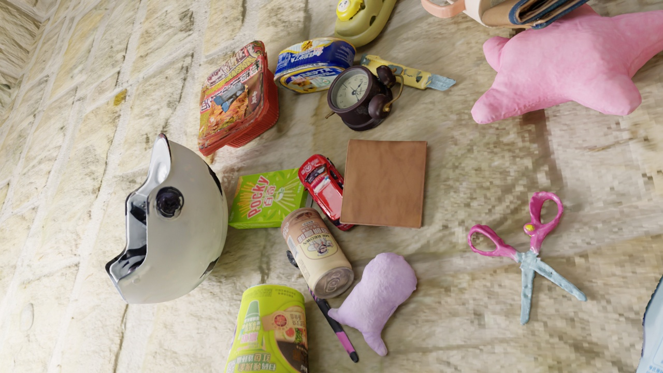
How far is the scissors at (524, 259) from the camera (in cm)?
47.2
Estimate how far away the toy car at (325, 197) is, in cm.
64.0
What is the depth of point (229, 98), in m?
0.770
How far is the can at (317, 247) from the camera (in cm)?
61.3
